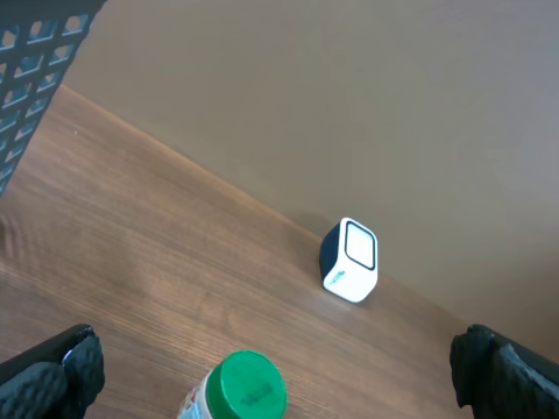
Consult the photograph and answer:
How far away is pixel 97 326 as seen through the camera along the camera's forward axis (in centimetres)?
36.0

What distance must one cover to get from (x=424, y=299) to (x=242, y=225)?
0.478 m

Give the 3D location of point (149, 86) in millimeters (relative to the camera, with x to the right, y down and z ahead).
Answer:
(-213, -202, 622)

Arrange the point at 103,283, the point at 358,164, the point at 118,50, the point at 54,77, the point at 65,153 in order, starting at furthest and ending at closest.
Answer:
the point at 358,164 > the point at 118,50 > the point at 65,153 > the point at 103,283 > the point at 54,77

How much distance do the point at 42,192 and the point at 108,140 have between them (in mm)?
173

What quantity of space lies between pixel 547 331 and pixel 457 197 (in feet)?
1.587

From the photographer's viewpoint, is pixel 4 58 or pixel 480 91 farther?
pixel 480 91

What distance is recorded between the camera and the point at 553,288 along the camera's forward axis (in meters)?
0.825

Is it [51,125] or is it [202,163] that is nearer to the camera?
[51,125]

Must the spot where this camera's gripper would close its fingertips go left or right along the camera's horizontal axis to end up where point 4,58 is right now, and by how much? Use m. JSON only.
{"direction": "left", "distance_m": 0.143}

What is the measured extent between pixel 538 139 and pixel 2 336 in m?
0.785

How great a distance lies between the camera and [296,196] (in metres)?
0.724

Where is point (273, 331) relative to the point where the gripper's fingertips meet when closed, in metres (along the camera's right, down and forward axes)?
(-0.008, 0.126, 0.400)

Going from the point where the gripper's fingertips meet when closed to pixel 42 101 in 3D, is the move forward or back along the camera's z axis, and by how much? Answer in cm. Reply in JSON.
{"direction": "forward", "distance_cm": 18.3}

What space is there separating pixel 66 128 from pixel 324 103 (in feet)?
1.295

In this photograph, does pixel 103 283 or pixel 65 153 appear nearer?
pixel 103 283

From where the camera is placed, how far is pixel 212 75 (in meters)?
0.609

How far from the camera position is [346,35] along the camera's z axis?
1.864ft

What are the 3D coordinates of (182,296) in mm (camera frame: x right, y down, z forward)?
(-115, 103, 449)

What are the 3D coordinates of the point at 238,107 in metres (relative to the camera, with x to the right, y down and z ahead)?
(-0.069, -0.171, 0.636)

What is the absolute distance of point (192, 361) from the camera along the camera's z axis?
0.394 m

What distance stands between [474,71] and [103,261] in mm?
597

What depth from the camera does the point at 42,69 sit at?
0.801 ft

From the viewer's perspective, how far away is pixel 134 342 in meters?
0.371

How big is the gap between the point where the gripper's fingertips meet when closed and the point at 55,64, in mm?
257

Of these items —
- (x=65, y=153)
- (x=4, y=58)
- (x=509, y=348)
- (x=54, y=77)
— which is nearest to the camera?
(x=509, y=348)

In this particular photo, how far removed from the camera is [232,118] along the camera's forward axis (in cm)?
64.6
